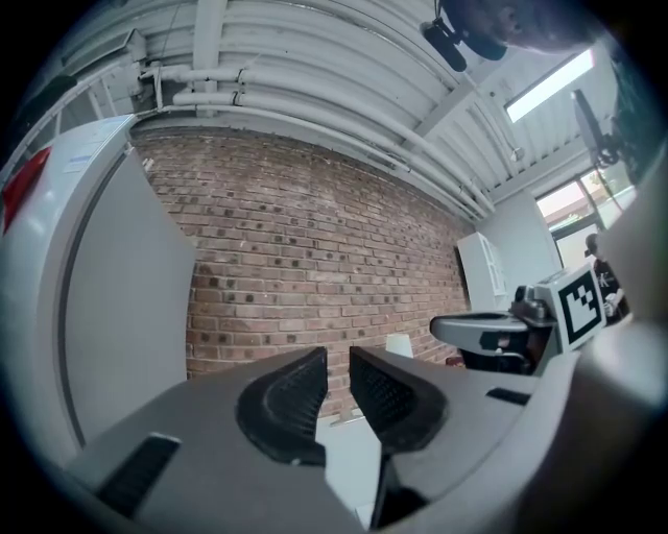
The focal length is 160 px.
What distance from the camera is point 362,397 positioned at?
0.079 metres

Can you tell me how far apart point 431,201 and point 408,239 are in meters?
0.918

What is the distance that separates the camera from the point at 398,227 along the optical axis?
1.178 meters

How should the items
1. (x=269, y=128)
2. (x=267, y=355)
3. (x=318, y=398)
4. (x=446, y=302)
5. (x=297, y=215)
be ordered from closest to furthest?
1. (x=318, y=398)
2. (x=267, y=355)
3. (x=297, y=215)
4. (x=269, y=128)
5. (x=446, y=302)

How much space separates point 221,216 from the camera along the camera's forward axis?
66.3 centimetres

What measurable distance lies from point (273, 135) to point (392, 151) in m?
0.991

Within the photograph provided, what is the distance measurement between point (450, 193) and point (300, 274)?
2.099 metres

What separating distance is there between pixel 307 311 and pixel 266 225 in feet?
1.567

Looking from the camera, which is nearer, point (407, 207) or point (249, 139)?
point (249, 139)

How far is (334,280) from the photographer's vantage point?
0.821 metres

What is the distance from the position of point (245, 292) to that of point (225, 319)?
0.472 feet

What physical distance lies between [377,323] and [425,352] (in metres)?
0.487

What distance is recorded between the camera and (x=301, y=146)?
1031 millimetres

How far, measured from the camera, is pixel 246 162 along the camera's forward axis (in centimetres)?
80.2

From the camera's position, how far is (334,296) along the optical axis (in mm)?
793

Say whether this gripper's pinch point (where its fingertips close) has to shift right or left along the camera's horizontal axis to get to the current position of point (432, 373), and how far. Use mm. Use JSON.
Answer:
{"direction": "right", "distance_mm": 33}

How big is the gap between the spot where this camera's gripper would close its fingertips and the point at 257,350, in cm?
65.1

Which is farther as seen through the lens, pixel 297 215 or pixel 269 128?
pixel 269 128

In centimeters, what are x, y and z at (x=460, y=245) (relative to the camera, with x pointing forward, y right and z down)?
(143.8, 135.6, -23.6)

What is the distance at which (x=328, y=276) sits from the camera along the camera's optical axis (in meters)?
0.811

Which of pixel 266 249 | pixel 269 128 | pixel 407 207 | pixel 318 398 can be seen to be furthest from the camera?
pixel 407 207

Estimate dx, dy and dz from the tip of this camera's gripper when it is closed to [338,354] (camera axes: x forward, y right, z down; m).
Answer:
(0.602, 0.003, 0.375)

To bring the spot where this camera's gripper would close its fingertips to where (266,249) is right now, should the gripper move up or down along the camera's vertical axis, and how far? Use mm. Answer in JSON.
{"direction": "up", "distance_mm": 138}

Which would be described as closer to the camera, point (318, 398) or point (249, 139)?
point (318, 398)

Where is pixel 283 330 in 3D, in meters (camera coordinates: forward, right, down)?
(0.647, -0.235, 0.280)

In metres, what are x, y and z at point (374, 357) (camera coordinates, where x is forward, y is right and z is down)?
(0.081, 0.022, 0.052)

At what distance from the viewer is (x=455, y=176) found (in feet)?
4.404
